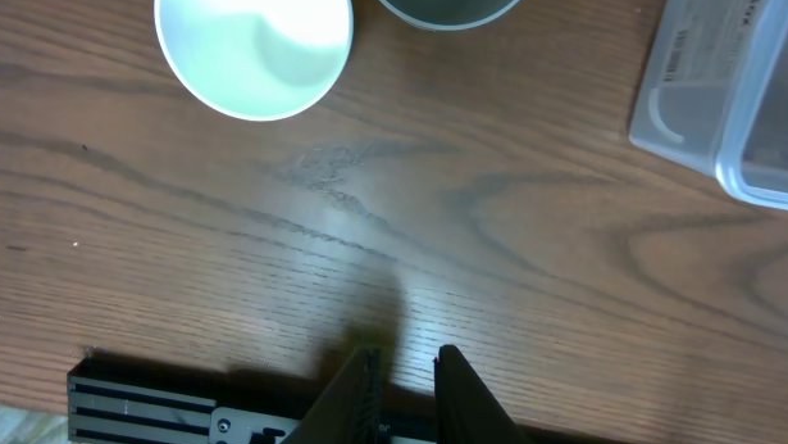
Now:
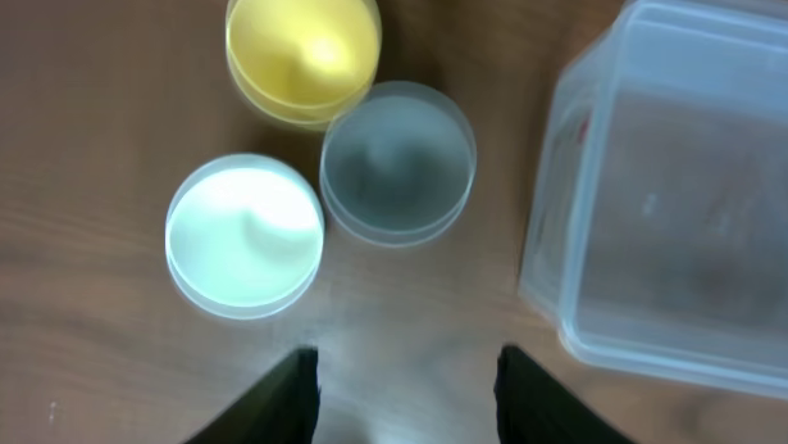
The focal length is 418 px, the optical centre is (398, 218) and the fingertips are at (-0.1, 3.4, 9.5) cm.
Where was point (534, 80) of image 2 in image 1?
out of view
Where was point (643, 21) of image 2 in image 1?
out of view
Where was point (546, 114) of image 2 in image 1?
out of view
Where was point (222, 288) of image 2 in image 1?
[225, 96]
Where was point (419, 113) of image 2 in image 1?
out of view
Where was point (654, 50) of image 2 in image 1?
out of view
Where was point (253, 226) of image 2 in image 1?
[266, 36]
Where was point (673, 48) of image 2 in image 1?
out of view
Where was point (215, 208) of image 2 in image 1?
[217, 7]
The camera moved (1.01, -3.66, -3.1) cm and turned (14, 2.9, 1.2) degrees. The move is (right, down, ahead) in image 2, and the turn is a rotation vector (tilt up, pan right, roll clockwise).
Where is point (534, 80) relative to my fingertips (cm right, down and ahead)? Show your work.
In image 1: out of view, so can't triangulate
Depth ≈ 29.5 cm
Right of the camera = (x − centre x) × depth ÷ focal length = (534 − 398) × 29.5 ÷ 418 = 9.6 cm
Down from the camera = (y − centre y) × depth ÷ focal length = (80 − 218) × 29.5 ÷ 418 = -9.7 cm
Offset = (right, down, depth) − fingertips = (9.6, -9.7, 29.5) − (-0.1, 3.4, 9.5) = (9.7, -13.1, 20.0) cm
Between the fingers? no
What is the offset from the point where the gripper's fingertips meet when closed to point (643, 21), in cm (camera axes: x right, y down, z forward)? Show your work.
In image 1: out of view, so can't triangulate
Depth ≈ 20.0 cm
Right of the camera ≈ 11.9 cm
Down from the camera ≈ -9.6 cm
Offset = (right, down, depth) − fingertips = (11.9, -9.6, 20.0) − (-0.1, 3.4, 9.5) = (12.0, -13.0, 10.5) cm
Between the fingers? no
